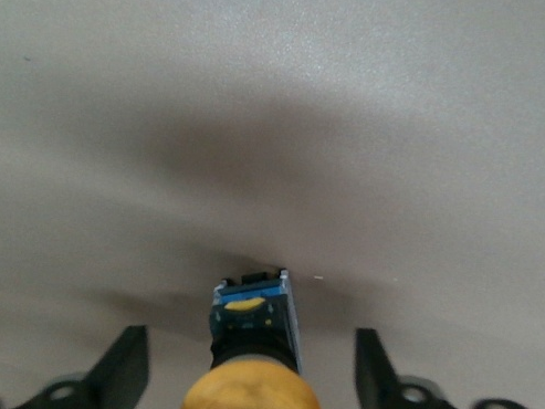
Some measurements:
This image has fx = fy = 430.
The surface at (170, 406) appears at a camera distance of twenty centimetres.
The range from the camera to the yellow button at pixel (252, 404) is eleven centimetres.
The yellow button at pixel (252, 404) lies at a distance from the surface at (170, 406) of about eleven centimetres.
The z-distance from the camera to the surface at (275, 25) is sixteen centimetres.
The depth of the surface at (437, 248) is eighteen centimetres.
